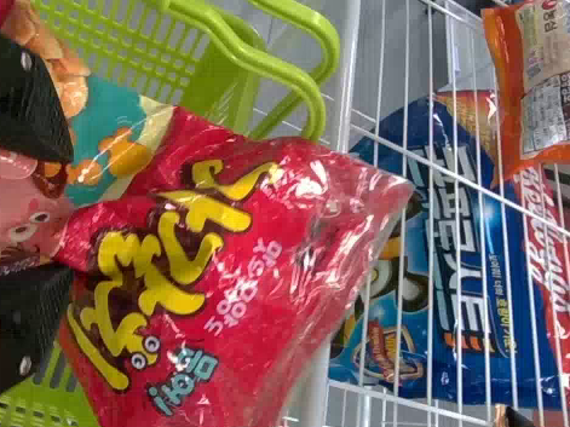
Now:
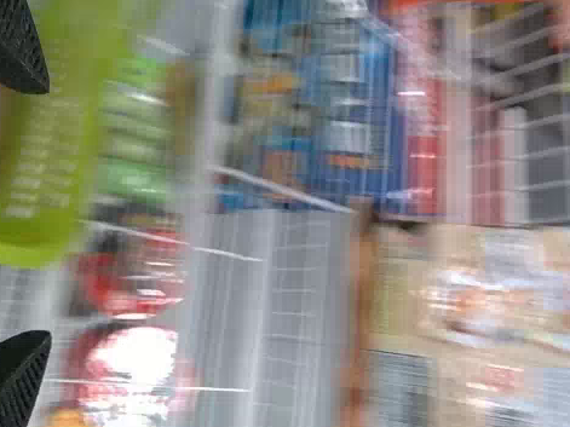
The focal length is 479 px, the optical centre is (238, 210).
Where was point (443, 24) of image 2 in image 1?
[559, 184]
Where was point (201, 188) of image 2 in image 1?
[313, 412]
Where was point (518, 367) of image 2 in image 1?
out of view
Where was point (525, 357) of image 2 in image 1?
out of view
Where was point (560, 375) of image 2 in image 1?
out of view
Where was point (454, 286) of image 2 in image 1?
out of view
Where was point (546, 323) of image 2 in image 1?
out of view
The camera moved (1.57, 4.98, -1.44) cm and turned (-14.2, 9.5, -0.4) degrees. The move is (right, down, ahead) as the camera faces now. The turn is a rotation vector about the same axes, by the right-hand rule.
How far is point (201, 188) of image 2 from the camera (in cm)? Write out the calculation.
In image 1: (313, 412)
Lens distortion: small
Corrected for the turn = (313, 412) rotated by (14.2, -9.5, 0.4) degrees = (229, 282)
Shift in y = 282 - 188 = 94 px
Pixels from centre = 282 - 210 = 72 px
Depth = (focal length * move down - pixels from centre * move ahead) / shift = (479 * 4.98 - 72 * (-1.44)) / 94 = (2385.42 - (-103.68)) / 94 = 2489.1 / 94 = 26.5 cm
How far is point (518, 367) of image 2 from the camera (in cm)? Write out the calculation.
In image 1: out of view, so can't triangulate
Depth ≈ 25.5 cm
